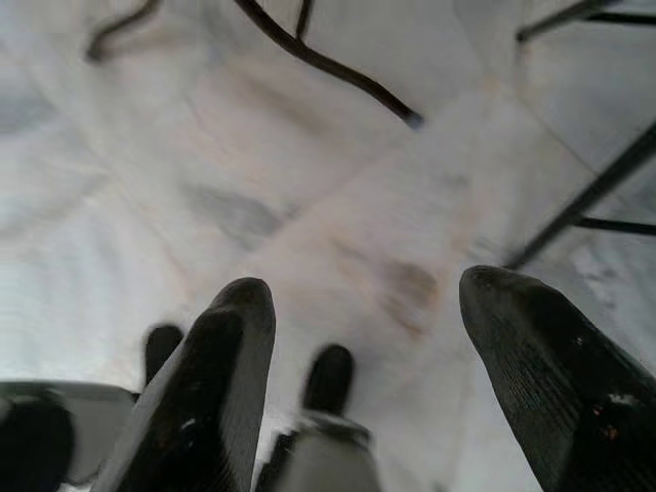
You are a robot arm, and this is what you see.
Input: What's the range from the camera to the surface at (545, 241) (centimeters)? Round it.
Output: 54 centimeters
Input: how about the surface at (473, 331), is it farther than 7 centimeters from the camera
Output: yes
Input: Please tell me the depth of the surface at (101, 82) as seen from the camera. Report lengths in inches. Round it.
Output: 32 inches
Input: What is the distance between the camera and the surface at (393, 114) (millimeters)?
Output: 757 millimeters
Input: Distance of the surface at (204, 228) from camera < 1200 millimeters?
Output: yes
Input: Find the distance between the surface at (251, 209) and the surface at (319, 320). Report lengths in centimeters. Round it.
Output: 22 centimeters
